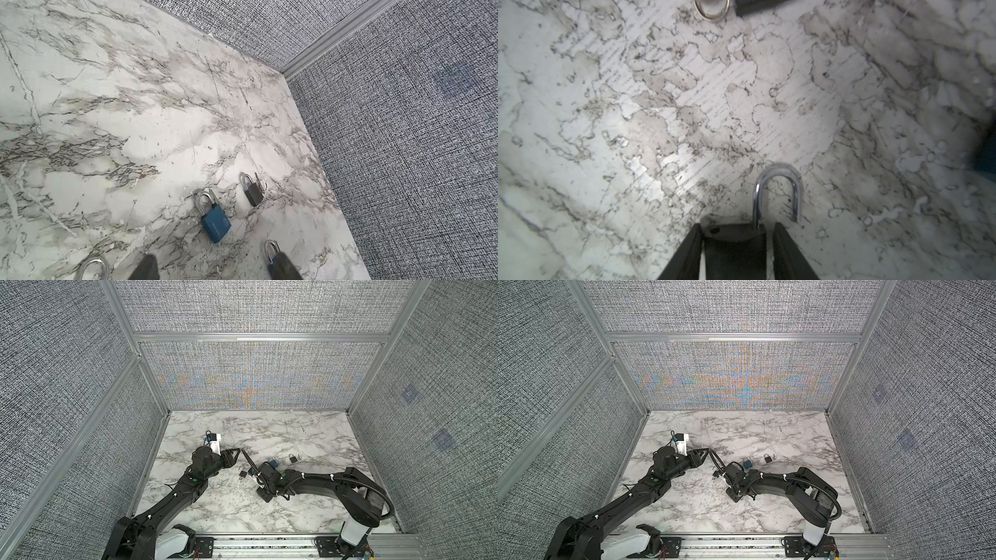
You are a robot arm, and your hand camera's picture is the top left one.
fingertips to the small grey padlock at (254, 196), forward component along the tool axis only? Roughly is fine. about 0.26 m
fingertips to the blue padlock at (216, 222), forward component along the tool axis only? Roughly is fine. about 0.18 m
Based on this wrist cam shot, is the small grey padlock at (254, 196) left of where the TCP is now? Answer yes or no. no
